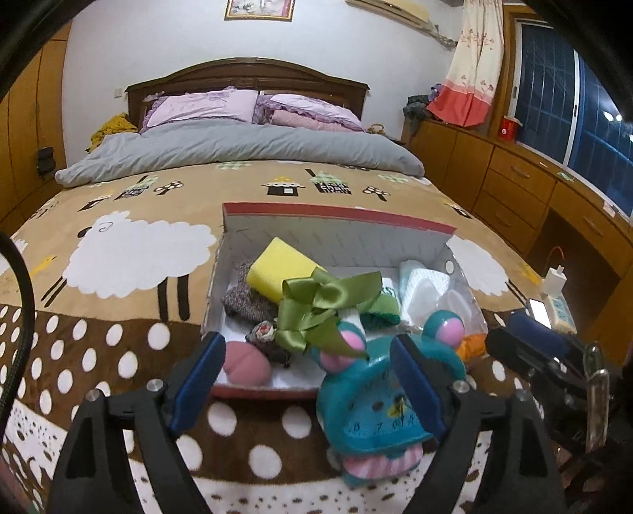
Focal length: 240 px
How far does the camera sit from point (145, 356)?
18.9 centimeters
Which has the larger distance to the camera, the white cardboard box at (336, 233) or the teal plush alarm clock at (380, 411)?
The white cardboard box
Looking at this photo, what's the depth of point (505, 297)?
33.4 centimeters
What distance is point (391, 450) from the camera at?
12.6 centimeters
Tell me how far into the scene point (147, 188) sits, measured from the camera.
56.4 centimeters
